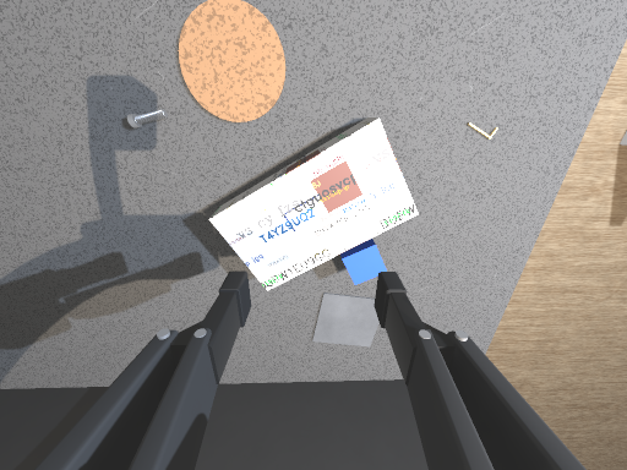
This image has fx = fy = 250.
Q1. Estimate, in the real 3D scene, the distance from the hex key seen at <483, 131> to the bolt seen at <146, 118>. A rough figure will do.
A1. 35 cm

Q2. Please determine how far apart the tile seen at <345, 320> and the coaster seen at <232, 60> are. A rough figure will do.
A2. 35 cm

Q3. Depth of the bolt seen at <146, 118> from the viewer? A rough figure will do.
A3. 25 cm

Q4. What's the depth to the coaster seen at <232, 60>? A rough figure will do.
A4. 24 cm

Q5. Judging from the image, how far is pixel <513, 373> from the block seen at <363, 262>? A rough figure will do.
A5. 219 cm

